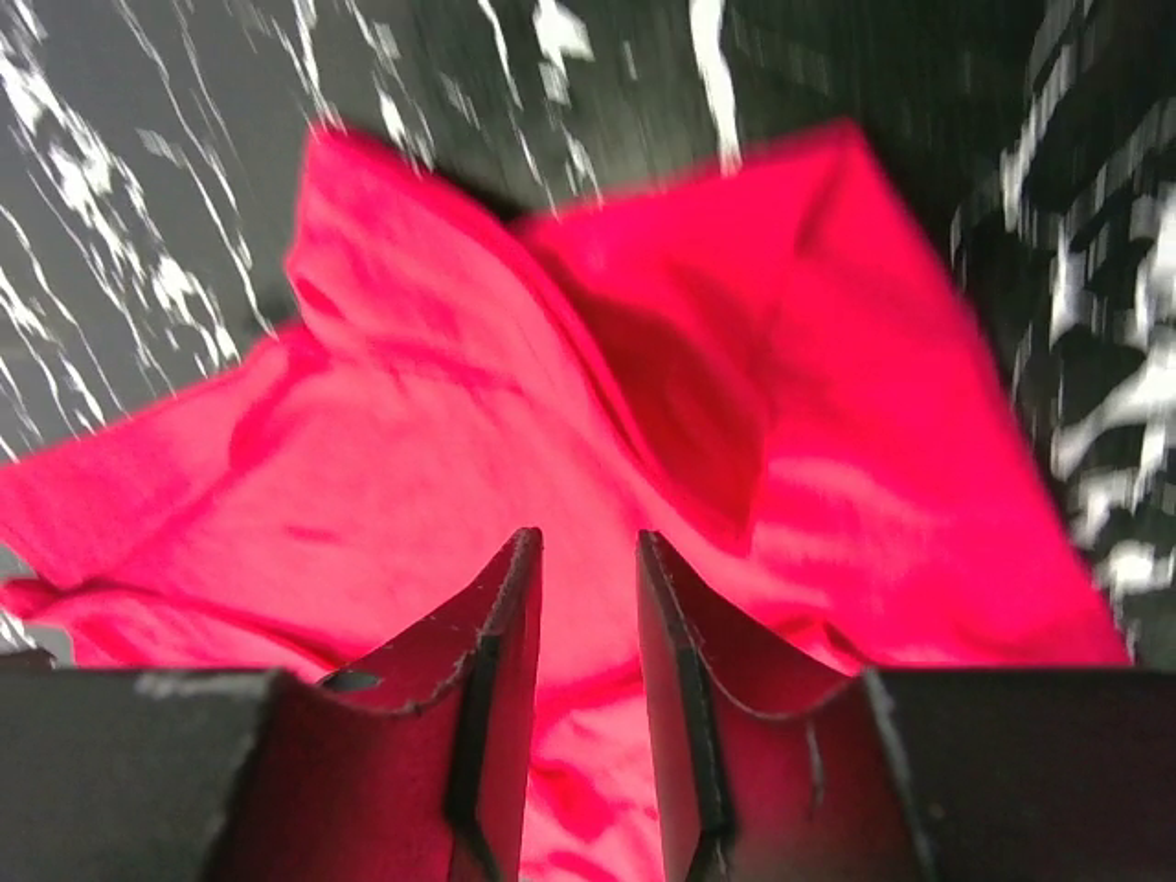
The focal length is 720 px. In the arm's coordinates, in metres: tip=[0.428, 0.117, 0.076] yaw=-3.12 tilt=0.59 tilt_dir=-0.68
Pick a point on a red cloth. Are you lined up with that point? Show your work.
Red cloth: at (737, 366)
Going straight down, the gripper lands at: (669, 446)
Error right in the image ≈ 0.012 m
Error up in the image ≈ 0.020 m
Image right, in the arm's axes = (cos(yaw), sin(yaw)) = (cos(-3.12), sin(-3.12)) = (-1.000, -0.022)
Image up, in the arm's axes = (-sin(yaw), cos(yaw)) = (0.022, -1.000)
Move = error right · image right + error up · image up = 0.012 · (-1.000, -0.022) + 0.020 · (0.022, -1.000) = (-0.012, -0.020) m
Target = tip + move = (0.428, 0.117) + (-0.012, -0.020) = (0.416, 0.097) m
Distance to move = √((-0.012)² + (-0.020)²) = 0.023 m
Lined up (within 0.02 m)? 0.023 ≥ 0.02, so no
